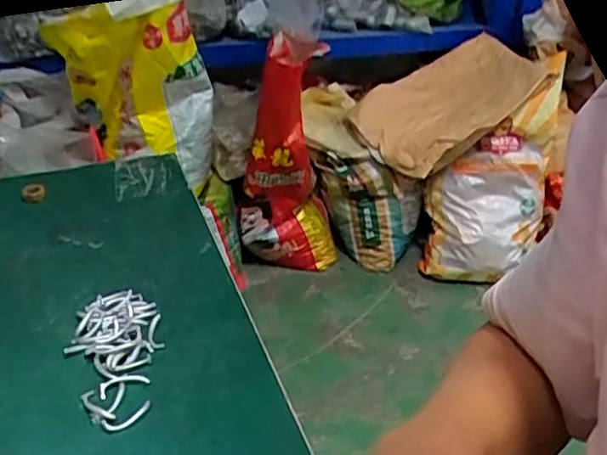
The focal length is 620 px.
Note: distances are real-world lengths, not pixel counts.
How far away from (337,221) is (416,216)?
238 mm

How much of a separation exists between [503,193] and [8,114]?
131.7cm

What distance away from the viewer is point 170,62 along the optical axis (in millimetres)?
1345

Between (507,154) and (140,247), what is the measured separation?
136.7cm

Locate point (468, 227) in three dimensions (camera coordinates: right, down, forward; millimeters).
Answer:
(447, 1, 1671)

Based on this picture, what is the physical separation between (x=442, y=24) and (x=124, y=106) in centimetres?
101.2

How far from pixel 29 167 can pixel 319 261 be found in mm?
806

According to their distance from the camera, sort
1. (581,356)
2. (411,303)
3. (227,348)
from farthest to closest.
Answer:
(411,303) → (227,348) → (581,356)

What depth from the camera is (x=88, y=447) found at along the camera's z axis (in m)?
0.345

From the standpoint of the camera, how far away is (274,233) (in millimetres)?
1714

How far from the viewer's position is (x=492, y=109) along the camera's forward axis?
1635mm

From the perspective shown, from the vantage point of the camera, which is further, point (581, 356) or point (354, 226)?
point (354, 226)

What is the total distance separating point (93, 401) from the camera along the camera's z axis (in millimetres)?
366

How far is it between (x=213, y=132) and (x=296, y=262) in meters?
0.457

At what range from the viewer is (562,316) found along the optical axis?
1.019 ft

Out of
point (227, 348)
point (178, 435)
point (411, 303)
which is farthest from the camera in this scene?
point (411, 303)

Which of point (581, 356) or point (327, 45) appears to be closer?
point (581, 356)

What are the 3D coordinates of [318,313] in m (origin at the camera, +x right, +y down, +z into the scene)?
(0.039, 0.224, 1.602)

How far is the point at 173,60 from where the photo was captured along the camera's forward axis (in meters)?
1.358

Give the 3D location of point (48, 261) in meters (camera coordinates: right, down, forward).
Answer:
(-0.202, 0.027, 0.488)

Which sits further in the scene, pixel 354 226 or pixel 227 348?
pixel 354 226

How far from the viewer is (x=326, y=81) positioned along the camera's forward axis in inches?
73.53

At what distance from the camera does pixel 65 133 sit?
148.2 centimetres
